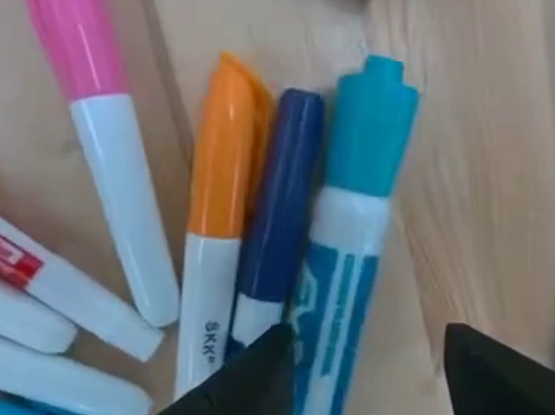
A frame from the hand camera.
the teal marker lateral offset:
left by 0.2 inches
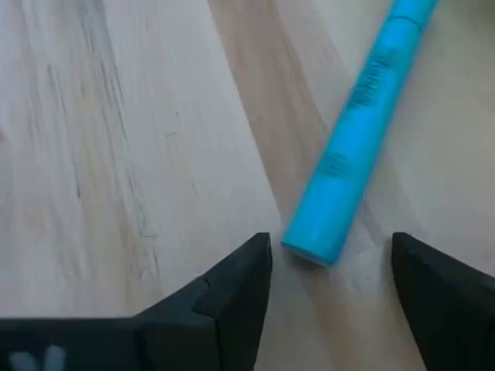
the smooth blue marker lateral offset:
right by 0.3 inches
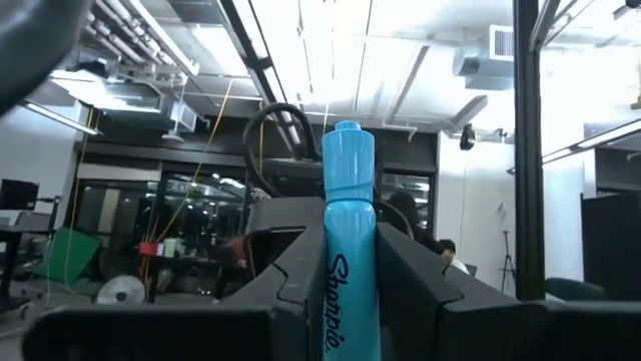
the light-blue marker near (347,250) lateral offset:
left by 0.1 inches
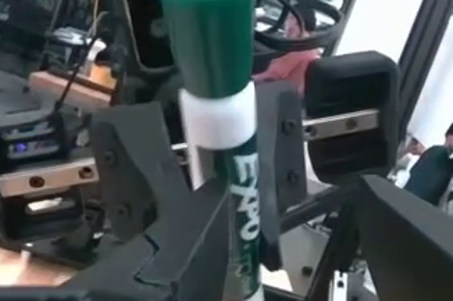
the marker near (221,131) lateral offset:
left by 0.7 inches
